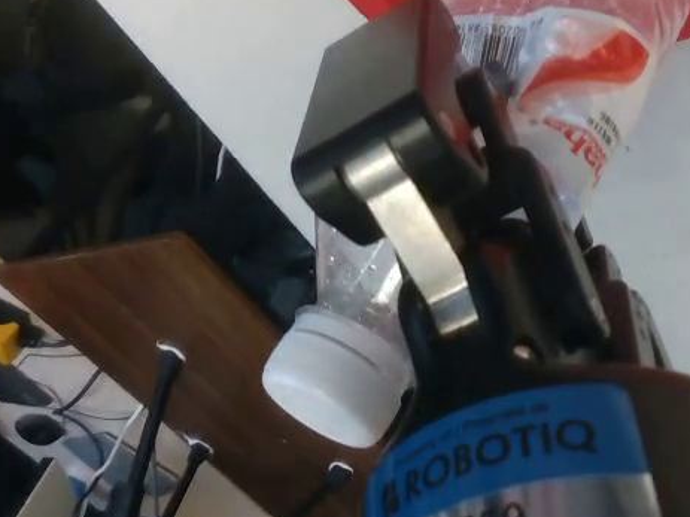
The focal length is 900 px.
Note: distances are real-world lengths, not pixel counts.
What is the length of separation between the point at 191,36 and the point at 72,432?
1.030 meters

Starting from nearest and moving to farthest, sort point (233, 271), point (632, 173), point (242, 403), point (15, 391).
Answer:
point (632, 173) < point (233, 271) < point (242, 403) < point (15, 391)

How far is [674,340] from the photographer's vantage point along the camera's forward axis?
61.7 centimetres

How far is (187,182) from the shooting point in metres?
1.739

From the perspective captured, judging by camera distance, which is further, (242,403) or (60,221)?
(60,221)

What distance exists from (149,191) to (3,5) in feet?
1.362

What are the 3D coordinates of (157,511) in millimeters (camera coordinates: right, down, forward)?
(-293, 398, 1455)

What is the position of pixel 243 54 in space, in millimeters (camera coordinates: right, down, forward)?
(-64, -130, 581)

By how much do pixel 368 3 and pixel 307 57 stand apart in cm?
9.7

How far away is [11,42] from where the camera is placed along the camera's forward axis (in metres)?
1.684

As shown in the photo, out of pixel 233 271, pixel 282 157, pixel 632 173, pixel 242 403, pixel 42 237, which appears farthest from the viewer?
pixel 42 237

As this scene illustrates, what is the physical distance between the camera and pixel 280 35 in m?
0.553

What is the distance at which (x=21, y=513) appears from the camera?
131.1 cm

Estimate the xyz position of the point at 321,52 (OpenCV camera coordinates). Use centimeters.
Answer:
(-1.4, -12.5, 55.1)

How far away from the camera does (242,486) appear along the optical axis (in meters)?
1.318

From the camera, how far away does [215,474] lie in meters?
1.328

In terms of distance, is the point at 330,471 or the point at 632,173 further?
the point at 330,471

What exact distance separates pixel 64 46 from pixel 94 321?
0.805 m

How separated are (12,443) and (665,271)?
1.366 metres

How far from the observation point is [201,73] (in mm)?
613

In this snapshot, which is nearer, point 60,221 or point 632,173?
point 632,173

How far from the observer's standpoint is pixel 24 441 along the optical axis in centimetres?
160.3

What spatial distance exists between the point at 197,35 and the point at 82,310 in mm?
573
